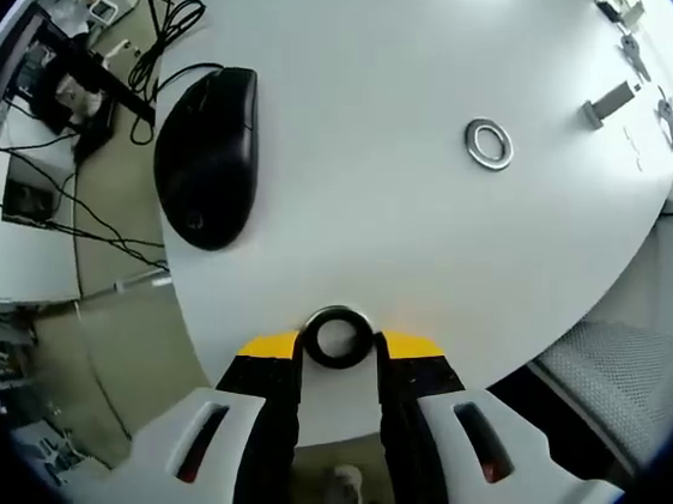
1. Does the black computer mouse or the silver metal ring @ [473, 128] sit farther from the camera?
silver metal ring
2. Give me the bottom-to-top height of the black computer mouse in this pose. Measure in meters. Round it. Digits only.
0.03
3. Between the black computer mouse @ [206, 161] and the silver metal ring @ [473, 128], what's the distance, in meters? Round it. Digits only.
0.17
